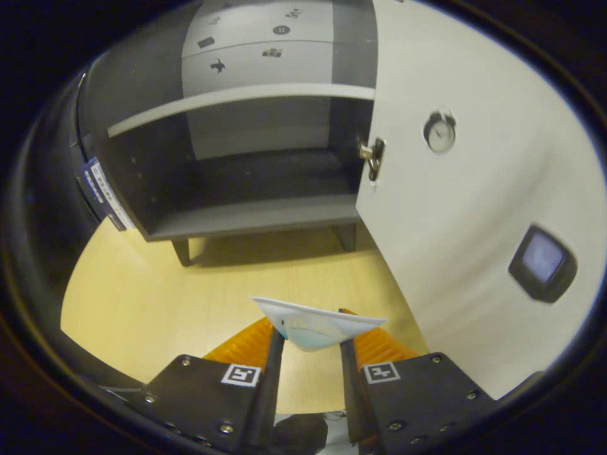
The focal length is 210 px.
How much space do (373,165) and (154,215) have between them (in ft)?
1.186

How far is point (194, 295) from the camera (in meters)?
0.315

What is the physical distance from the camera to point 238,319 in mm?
291

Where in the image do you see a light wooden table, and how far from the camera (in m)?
(156, 297), 0.299 m

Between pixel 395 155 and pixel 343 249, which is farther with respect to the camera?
pixel 343 249

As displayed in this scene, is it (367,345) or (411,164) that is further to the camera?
(411,164)

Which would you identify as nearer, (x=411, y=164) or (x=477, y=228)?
(x=477, y=228)

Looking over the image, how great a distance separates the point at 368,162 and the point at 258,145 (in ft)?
1.186

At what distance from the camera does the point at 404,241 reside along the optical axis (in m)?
0.188

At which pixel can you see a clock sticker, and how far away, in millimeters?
[440,131], 112 millimeters

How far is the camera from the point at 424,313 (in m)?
0.155

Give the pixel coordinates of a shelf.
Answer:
(238,101)

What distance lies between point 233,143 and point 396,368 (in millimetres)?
567

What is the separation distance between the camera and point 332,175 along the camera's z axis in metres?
0.431

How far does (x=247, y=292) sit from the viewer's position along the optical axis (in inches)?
12.99

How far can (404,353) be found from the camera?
0.078 meters

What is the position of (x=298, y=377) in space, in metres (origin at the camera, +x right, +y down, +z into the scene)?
(-0.010, 0.240, 0.217)

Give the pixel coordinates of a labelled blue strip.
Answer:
[104,193]

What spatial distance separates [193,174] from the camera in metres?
0.438

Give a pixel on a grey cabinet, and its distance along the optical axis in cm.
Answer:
(232, 215), 34.1 cm

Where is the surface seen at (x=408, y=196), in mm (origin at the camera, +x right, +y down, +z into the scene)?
(97, -34, 175)

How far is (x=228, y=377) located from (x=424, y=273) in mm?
173

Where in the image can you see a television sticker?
(542,262)
